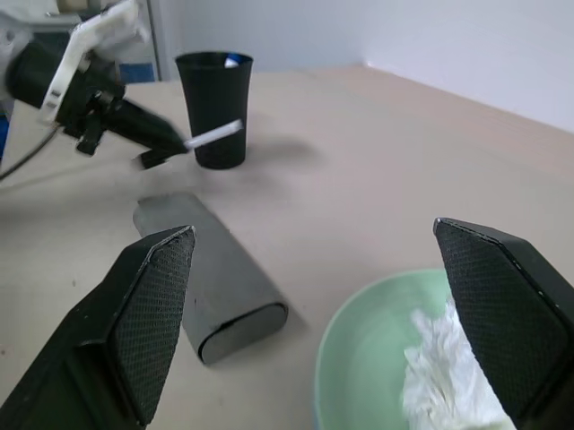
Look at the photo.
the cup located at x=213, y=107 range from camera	37 centimeters.
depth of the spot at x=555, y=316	6 centimeters.
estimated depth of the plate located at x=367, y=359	20 centimeters.
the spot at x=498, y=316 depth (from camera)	7 centimeters.
